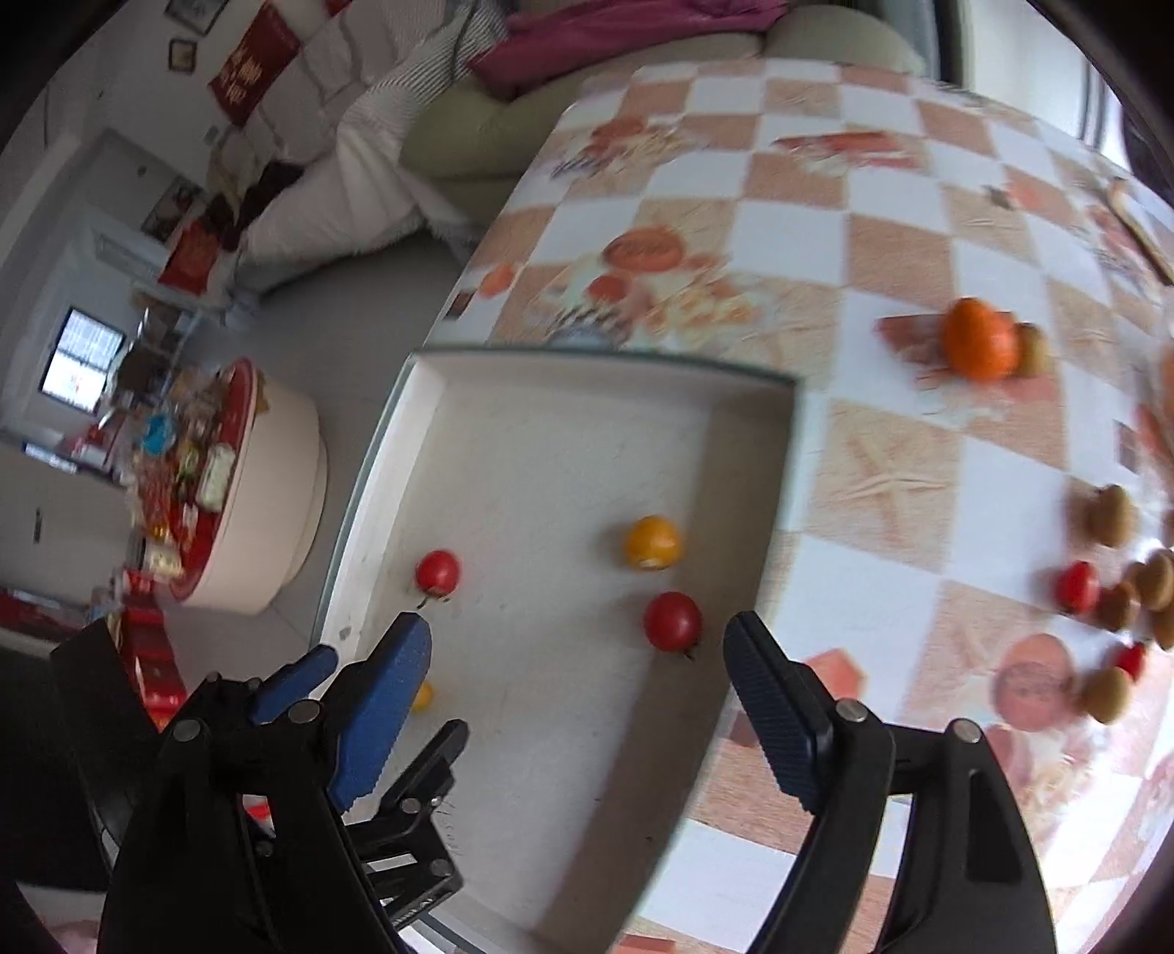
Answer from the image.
[request] How far is the orange fruit at (x=654, y=541) from the red cherry tomato at (x=670, y=617)?
[reply] 29mm
[request] Before I pick it up, is the orange fruit at (x=654, y=541) wider than 10mm? (Y/N)
[reply] Y
